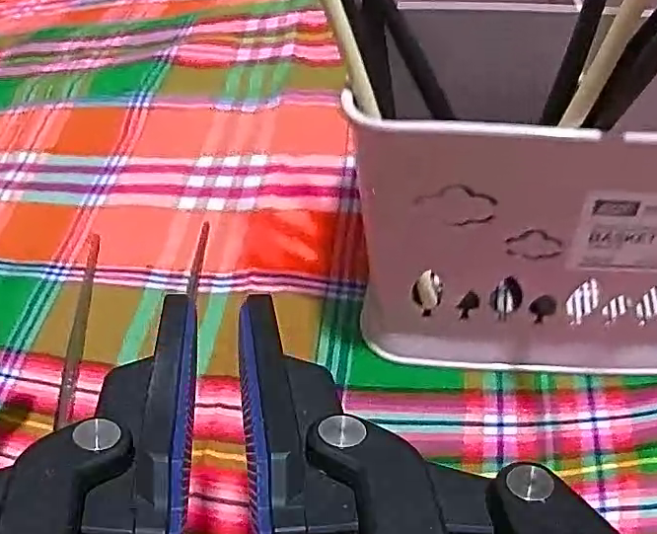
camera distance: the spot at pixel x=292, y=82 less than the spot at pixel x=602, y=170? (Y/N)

N

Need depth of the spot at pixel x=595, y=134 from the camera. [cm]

14 cm

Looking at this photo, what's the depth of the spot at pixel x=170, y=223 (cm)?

29 cm

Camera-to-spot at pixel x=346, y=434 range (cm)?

9 cm

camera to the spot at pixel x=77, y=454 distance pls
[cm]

7 cm

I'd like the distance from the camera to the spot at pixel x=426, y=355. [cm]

23 cm

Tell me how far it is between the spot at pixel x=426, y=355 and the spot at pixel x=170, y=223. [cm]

14 cm

